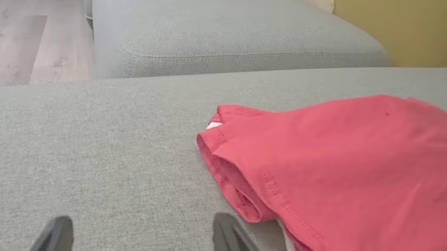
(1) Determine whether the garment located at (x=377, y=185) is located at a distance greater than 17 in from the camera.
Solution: no
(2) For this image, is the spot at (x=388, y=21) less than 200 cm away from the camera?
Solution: yes
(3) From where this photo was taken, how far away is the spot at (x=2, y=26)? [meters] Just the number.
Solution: 1.916
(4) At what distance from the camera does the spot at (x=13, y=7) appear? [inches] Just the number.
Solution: 90.2
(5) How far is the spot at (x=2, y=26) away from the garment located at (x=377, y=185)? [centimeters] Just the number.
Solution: 221.2
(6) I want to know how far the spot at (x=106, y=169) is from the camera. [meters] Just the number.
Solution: 0.258
